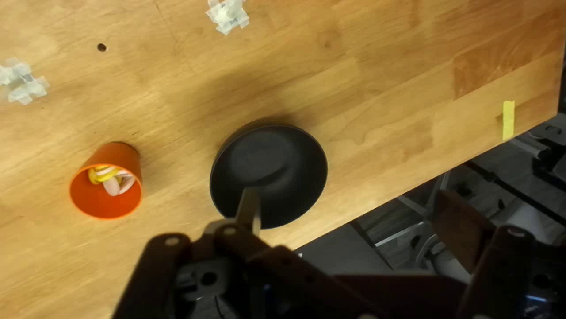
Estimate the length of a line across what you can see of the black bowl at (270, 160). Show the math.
Real size ≈ 16.3 cm
Opposite edges: (216, 158), (322, 191)
Size in pixels = √((322 − 216)² + (191 − 158)²) = 111 px
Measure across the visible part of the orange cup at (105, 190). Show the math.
Real size ≈ 9.4 cm
Opposite edges: (105, 144), (105, 218)
Size in pixels = 218 − 144 = 74 px
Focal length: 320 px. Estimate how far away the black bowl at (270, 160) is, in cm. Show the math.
Distance = focal length × real size ÷ size in pixels = 320 × 16.3 ÷ 111 = 47.0 cm
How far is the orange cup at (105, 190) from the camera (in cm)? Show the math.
Distance = focal length × real size ÷ size in pixels = 320 × 9.4 ÷ 74 = 40.6 cm
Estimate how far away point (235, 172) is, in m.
0.500
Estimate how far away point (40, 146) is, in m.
0.414
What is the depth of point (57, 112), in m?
0.400
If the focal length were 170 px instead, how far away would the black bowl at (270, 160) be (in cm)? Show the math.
Distance = focal length × real size ÷ size in pixels = 170 × 16.3 ÷ 111 = 25.0 cm
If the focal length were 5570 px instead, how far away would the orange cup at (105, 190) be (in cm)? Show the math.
Distance = focal length × real size ÷ size in pixels = 5570 × 9.4 ÷ 74 = 707.5 cm
